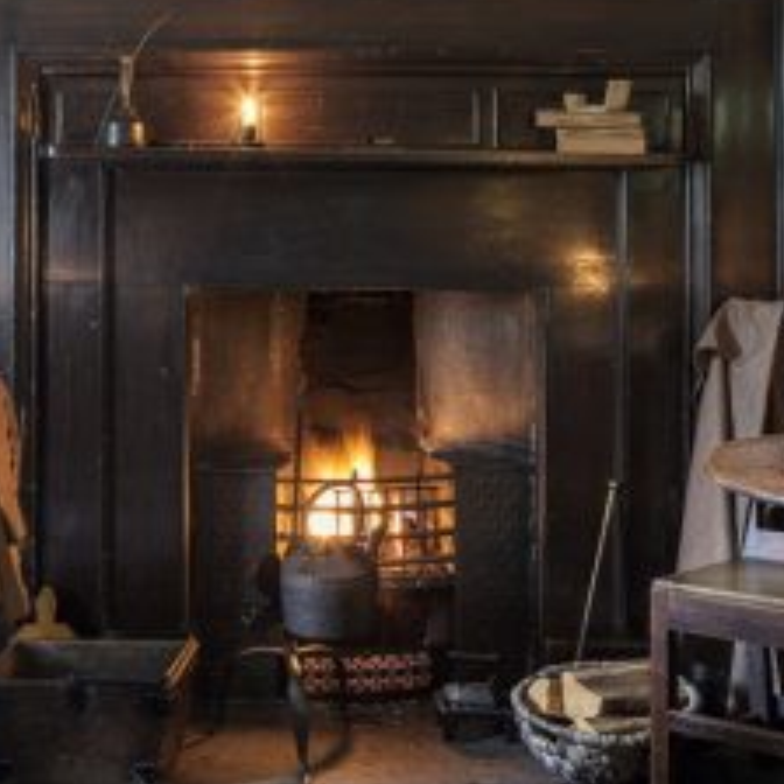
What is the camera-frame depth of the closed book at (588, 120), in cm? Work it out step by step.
Opposite edges: (534, 119), (642, 119)
Physical size across the line of sight: about 26.2 cm
Apparent size = 642 - 534 = 108 px
Focal length: about 1460 px
Depth = focal length * physical size / apparent size = 1460 * 26.2 / 108 = 354.2 cm
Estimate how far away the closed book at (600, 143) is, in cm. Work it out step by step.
Opposite edges: (555, 142), (646, 143)
Physical size across the line of sight: about 22.1 cm
Apparent size = sqrt((646 - 555)^2 + (143 - 142)^2) = 91 px
Depth = focal length * physical size / apparent size = 1460 * 22.1 / 91 = 354.6 cm
